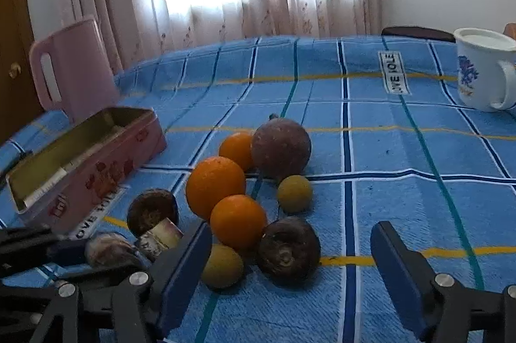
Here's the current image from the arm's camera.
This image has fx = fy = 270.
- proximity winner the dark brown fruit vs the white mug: the dark brown fruit
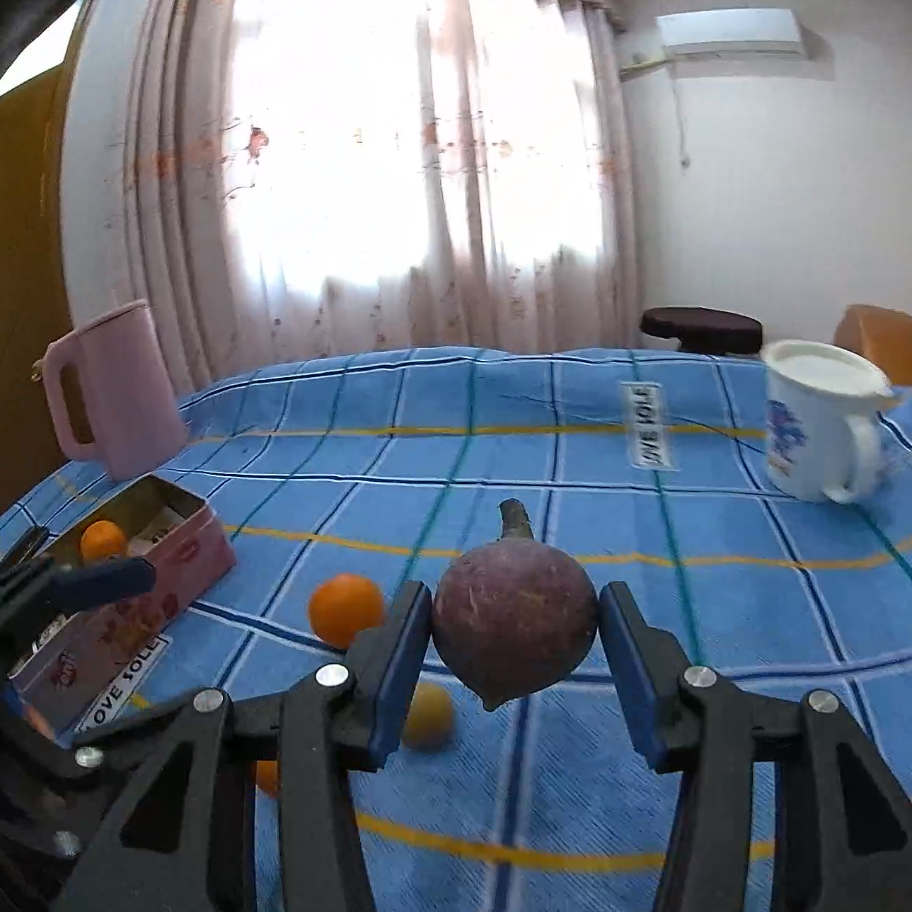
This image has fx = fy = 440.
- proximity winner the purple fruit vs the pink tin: the purple fruit
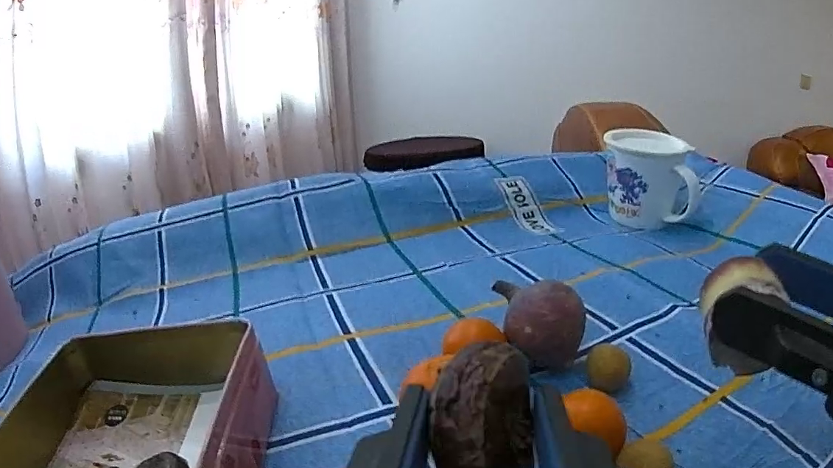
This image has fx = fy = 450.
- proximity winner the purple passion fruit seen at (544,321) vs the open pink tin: the open pink tin
